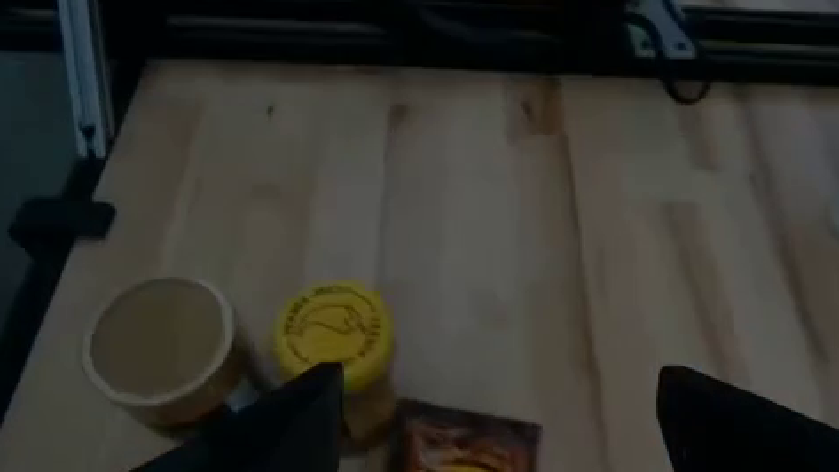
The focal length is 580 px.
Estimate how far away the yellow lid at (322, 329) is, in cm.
23.7
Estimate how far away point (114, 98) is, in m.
0.434
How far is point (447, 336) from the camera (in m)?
0.355
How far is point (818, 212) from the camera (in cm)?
42.1
